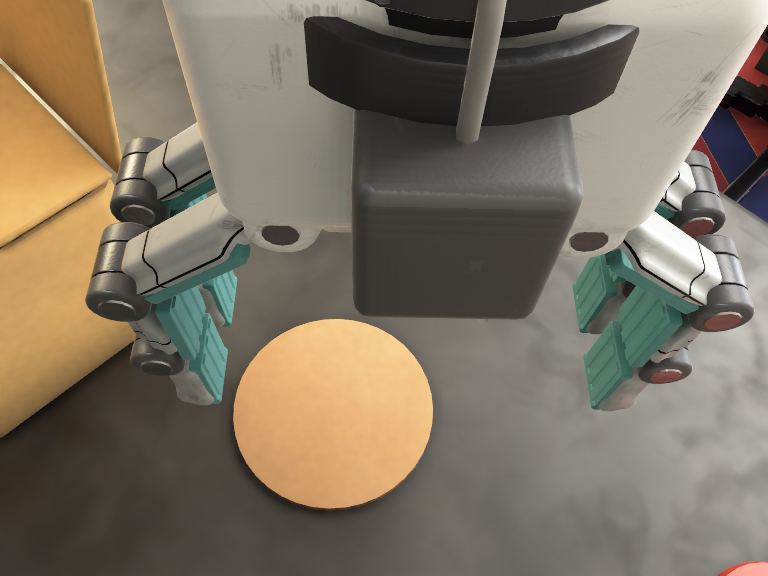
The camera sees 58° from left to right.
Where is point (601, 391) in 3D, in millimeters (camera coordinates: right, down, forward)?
(68, 33, 216)

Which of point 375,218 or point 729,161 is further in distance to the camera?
point 729,161

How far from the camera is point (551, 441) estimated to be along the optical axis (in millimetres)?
310

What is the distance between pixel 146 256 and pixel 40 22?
0.413 feet

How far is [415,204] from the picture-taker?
0.092 meters

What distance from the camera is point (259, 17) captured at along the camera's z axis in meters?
0.091

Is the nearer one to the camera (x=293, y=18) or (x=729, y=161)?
(x=293, y=18)

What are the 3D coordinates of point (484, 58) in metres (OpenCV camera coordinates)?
(0.012, -0.027, 0.082)

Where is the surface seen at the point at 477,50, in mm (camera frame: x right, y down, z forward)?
(11, -28, 81)

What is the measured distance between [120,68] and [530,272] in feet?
1.281

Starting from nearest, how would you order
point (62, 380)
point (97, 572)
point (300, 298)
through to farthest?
point (97, 572), point (62, 380), point (300, 298)

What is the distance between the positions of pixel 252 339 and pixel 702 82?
10.31 inches

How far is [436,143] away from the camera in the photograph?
9.5cm

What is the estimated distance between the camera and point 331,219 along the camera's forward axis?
13.0 centimetres

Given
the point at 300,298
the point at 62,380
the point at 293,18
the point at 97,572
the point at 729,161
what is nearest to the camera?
the point at 293,18

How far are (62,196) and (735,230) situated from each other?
0.332 m

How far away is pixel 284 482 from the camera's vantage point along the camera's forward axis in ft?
0.961

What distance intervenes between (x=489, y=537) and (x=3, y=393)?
20.9 centimetres

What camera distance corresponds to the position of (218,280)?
21.6cm

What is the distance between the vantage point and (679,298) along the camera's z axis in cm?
16.1

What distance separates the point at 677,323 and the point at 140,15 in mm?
407

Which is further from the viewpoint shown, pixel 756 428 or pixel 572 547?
pixel 756 428

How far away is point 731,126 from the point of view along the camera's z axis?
141.1 cm
